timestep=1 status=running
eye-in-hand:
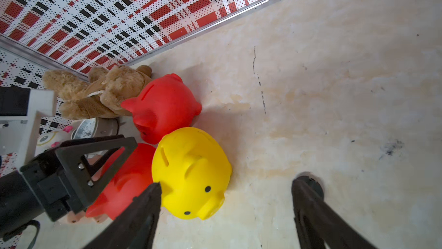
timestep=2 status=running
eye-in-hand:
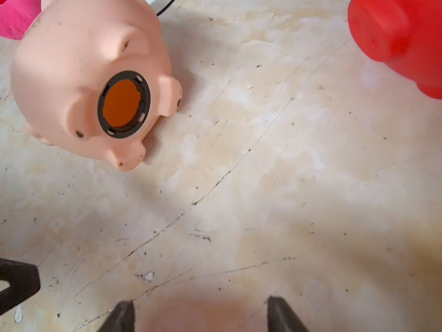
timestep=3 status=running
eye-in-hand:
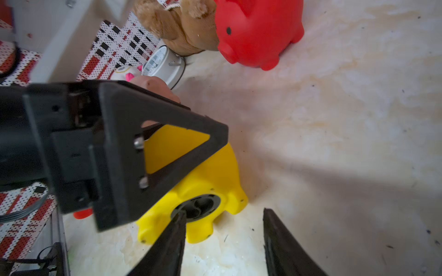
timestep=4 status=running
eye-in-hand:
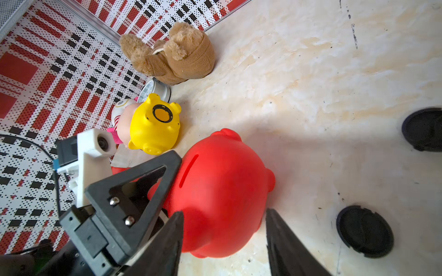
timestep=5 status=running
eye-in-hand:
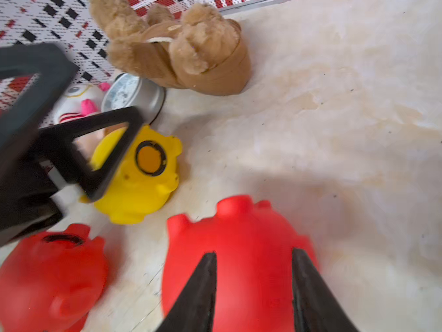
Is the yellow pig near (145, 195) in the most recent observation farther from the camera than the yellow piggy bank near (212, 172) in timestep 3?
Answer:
Yes.
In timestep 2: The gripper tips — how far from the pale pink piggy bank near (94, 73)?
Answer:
0.139 meters.
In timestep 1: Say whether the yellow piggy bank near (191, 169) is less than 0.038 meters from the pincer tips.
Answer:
No.
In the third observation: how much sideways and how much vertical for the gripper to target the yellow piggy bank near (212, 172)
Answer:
0.008 meters left, 0.005 meters up.
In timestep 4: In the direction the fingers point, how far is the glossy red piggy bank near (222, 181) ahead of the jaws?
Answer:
0.033 meters.
